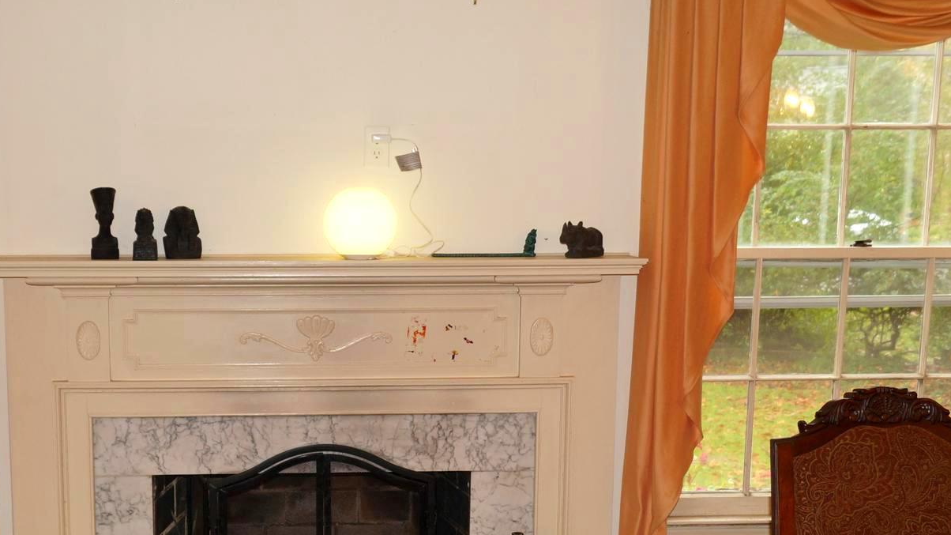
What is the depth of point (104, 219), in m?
3.201
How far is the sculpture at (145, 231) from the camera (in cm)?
322.5
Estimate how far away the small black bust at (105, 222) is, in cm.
324.0
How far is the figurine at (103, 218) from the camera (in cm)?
324.0
